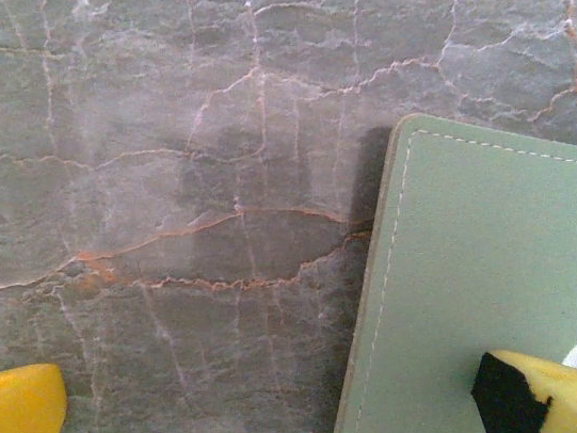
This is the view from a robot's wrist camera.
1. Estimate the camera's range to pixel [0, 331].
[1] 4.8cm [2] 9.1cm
2
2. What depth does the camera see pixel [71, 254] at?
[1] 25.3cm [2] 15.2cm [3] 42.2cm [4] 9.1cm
4
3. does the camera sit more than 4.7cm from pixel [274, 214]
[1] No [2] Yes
2
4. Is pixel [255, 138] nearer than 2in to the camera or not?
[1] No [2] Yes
1
